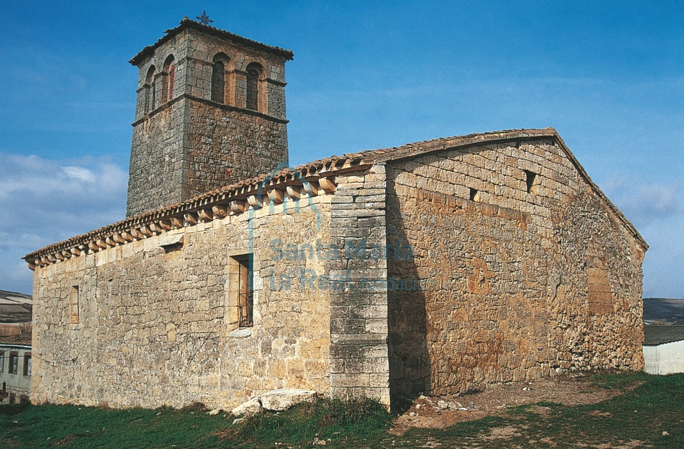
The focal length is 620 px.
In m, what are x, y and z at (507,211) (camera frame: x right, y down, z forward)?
(2.79, -0.22, 10.39)

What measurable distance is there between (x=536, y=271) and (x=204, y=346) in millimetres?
5819

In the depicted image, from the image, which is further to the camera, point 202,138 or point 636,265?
point 202,138

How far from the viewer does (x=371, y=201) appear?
8.05m

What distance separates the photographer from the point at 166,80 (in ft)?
57.6

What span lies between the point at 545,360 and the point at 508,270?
1.78m

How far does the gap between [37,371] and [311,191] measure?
36.6 ft

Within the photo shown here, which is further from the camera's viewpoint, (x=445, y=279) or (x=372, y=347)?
(x=445, y=279)

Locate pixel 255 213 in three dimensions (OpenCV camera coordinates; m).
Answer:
(-1.33, -0.18, 9.50)

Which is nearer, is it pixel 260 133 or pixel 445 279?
pixel 445 279

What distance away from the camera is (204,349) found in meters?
10.2

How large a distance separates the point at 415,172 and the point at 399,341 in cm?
241

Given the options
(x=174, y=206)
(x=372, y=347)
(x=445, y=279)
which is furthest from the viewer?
(x=174, y=206)

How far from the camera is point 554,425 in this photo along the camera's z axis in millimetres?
7199

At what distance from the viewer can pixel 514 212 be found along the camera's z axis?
34.6 feet

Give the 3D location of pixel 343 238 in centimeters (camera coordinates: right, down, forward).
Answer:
(2, 18, 796)

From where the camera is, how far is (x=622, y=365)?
12.6 metres

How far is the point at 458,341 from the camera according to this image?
9.07m

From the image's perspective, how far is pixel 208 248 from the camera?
1037 cm

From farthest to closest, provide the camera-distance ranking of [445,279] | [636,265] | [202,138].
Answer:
[202,138] → [636,265] → [445,279]

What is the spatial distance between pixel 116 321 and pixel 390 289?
6.96 meters

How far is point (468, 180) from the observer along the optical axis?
9.73 metres

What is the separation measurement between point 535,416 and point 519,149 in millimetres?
4972
